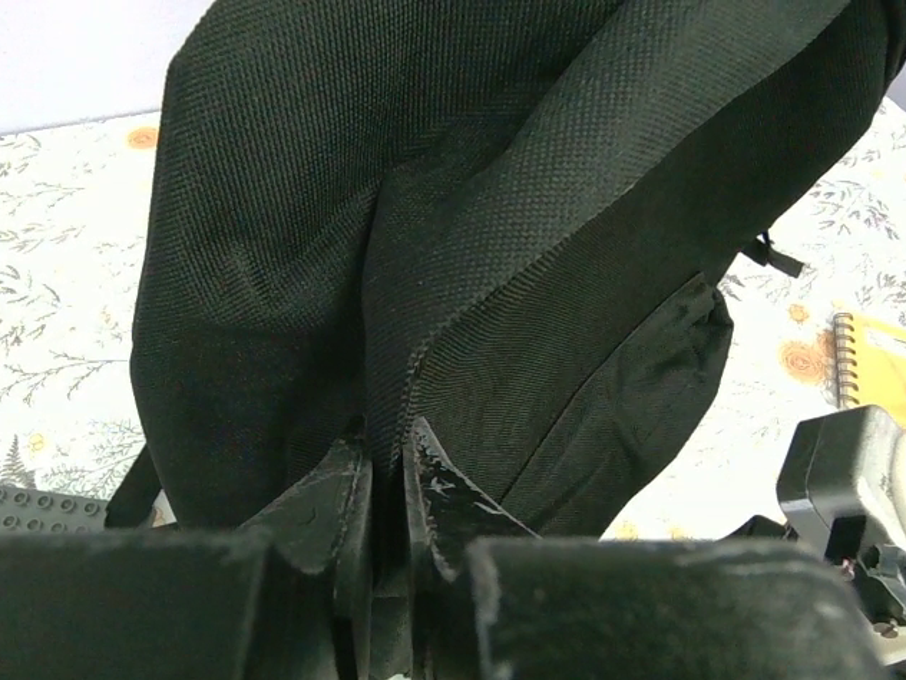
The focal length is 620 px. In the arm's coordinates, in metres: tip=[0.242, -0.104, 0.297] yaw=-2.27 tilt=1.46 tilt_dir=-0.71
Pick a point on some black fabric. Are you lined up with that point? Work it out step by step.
Black fabric: at (470, 185)
Spot straight below the gripper: (391, 428)
Error right in the image ≈ 0.012 m
Error up in the image ≈ 0.022 m
Image right, in the arm's axes = (cos(yaw), sin(yaw)) = (cos(-2.27), sin(-2.27)) = (-0.644, -0.765)
Image up, in the arm's axes = (-sin(yaw), cos(yaw)) = (0.765, -0.644)
Move = error right × image right + error up × image up = 0.012 × (-0.644, -0.765) + 0.022 × (0.765, -0.644) = (0.009, -0.023) m
Target = tip + move = (0.242, -0.104) + (0.009, -0.023) = (0.251, -0.127) m
Length of the move = √(0.009² + (-0.023)²) = 0.025 m
Lined up (within 0.02 m)? 0.025 ≥ 0.02, so no
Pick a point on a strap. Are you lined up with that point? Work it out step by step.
Strap: at (129, 510)
Spot straight below the gripper: (391, 428)
Error right in the image ≈ -0.157 m
Error up in the image ≈ 0.070 m (measured in the arm's xy plane; from this camera angle, the point appears below the landing spot)
Image right, in the arm's axes = (cos(yaw), sin(yaw)) = (cos(-2.27), sin(-2.27)) = (-0.644, -0.765)
Image up, in the arm's axes = (-sin(yaw), cos(yaw)) = (0.765, -0.644)
Move = error right × image right + error up × image up = -0.157 × (-0.644, -0.765) + 0.070 × (0.765, -0.644) = (0.155, 0.075) m
Target = tip + move = (0.242, -0.104) + (0.155, 0.075) = (0.397, -0.029) m
Length of the move = √(0.155² + 0.075²) = 0.172 m
Lined up (within 0.02 m)? 0.172 ≥ 0.02, so no
